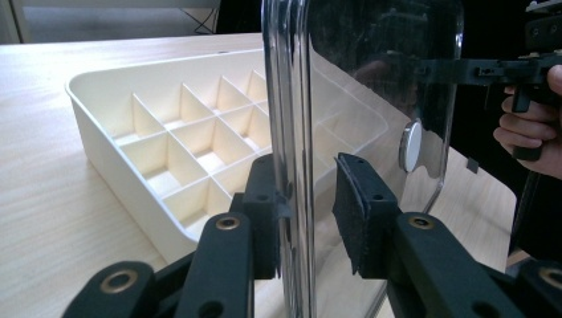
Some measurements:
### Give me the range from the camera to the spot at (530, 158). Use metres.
0.306

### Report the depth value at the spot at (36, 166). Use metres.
0.250

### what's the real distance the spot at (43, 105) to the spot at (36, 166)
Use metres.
0.087

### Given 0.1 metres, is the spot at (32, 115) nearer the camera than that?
no

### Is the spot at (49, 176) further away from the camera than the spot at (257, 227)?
yes

